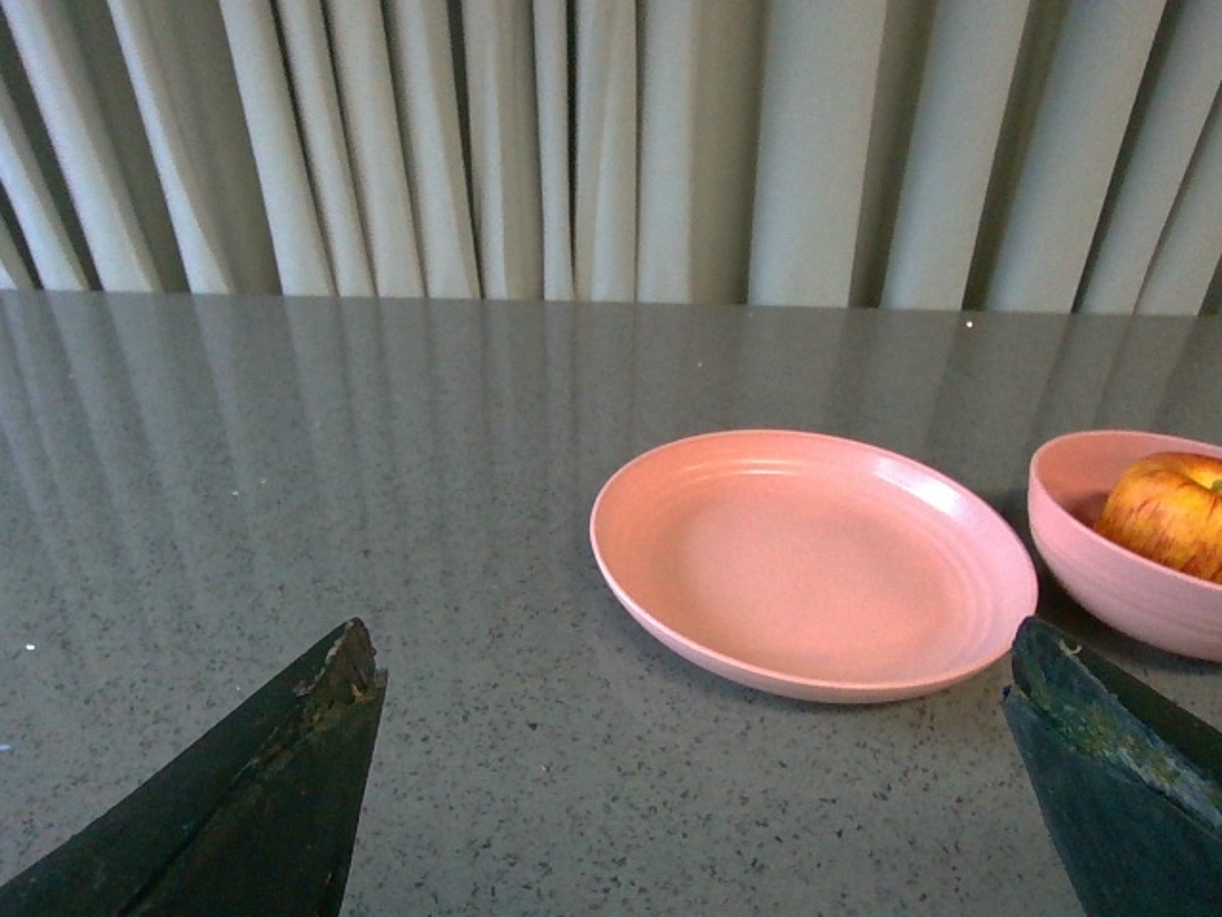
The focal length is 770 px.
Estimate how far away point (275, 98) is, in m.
0.637
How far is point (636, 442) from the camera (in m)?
0.481
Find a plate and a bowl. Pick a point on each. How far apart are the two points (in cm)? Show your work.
Plate: at (812, 560), depth: about 36.4 cm
Bowl: at (1127, 572), depth: about 28.2 cm
Gap in the image plane: about 9.7 cm
Depth gap = 36.4 - 28.2 = 8.2 cm
Straight-line distance = sqrt(gap in the image plane^2 + depth gap^2) = sqrt(9.7^2 + 8.2^2) = 12.7 cm
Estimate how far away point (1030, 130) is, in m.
0.661
